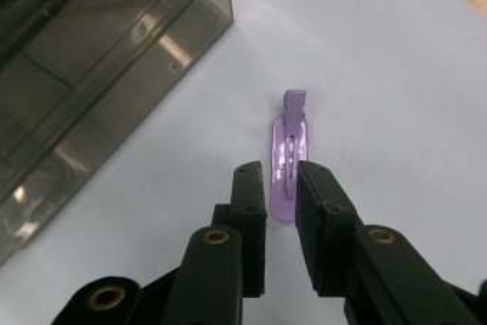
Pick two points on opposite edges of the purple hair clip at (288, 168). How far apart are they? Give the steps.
True size ≈ 5.5 cm
Edge pixels: (287, 222), (291, 89)
Size in pixels = √((291 - 287)² + (222 - 89)²) = 133 px
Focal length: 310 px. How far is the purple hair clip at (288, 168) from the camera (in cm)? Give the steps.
Distance from the camera = focal length · true size / size in pixels = 310 · 5.5 / 133 = 12.8 cm
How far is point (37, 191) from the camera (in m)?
0.11
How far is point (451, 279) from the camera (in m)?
0.13
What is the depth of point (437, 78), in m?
0.14
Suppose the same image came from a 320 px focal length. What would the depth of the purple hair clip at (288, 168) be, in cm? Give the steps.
Distance from the camera = focal length · true size / size in pixels = 320 · 5.5 / 133 = 13.2 cm
